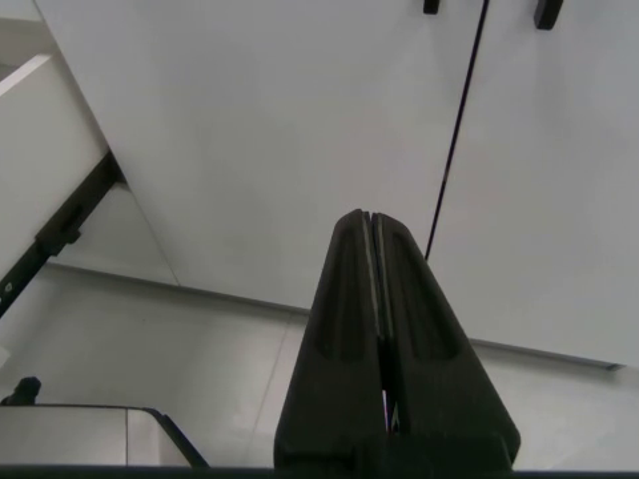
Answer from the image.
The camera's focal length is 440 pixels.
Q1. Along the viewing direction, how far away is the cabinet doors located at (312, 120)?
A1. Looks like 437 mm.

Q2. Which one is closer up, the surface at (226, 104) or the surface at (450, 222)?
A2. Closer: the surface at (226, 104)

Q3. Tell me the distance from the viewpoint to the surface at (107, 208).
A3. The depth is 626 mm.

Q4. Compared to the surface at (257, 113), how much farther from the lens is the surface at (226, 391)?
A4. Looks like 295 mm.

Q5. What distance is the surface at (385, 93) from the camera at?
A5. Approximately 399 mm.

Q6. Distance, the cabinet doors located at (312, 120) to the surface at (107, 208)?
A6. Just about 354 mm.

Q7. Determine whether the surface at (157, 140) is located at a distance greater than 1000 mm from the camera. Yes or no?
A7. No.

